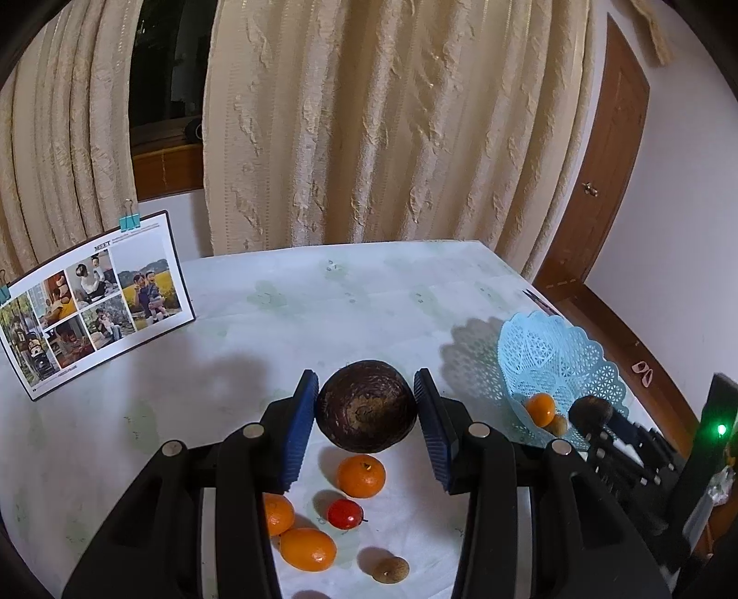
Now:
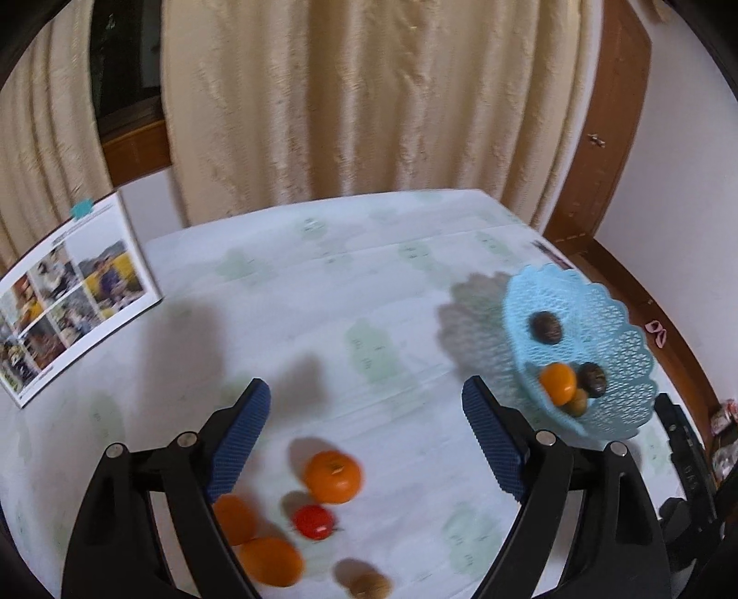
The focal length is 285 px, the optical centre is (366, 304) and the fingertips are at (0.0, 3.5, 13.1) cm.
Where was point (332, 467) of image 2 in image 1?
[364, 465]
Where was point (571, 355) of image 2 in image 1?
[552, 387]
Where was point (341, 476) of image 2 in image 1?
[370, 473]
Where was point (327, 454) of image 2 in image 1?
[358, 456]
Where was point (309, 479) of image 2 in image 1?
[340, 478]
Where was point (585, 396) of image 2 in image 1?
[564, 421]
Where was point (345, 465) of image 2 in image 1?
[373, 464]
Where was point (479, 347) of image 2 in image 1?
[475, 379]
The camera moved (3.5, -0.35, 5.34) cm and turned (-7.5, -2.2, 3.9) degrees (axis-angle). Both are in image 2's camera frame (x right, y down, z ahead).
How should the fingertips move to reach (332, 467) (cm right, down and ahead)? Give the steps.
In image 1: (364, 465)
Lens distortion: too large to triangulate
Depth ~ 15.6 cm
Right of the camera ~ -2.1 cm
Down from the camera ~ 10.2 cm
Offset = (right, down, depth) - fingertips = (-2.1, 10.2, 15.6) - (0.0, 3.5, 13.1) = (-2.1, 6.7, 2.5) cm
Between the fingers? no
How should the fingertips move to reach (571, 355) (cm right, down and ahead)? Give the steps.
In image 1: (552, 387)
Lens distortion: too large to triangulate
Depth ~ 25.6 cm
Right of the camera ~ 23.2 cm
Down from the camera ~ 5.8 cm
Offset = (right, down, depth) - fingertips = (23.2, 5.8, 25.6) - (0.0, 3.5, 13.1) = (23.2, 2.3, 12.5) cm
Between the fingers? no
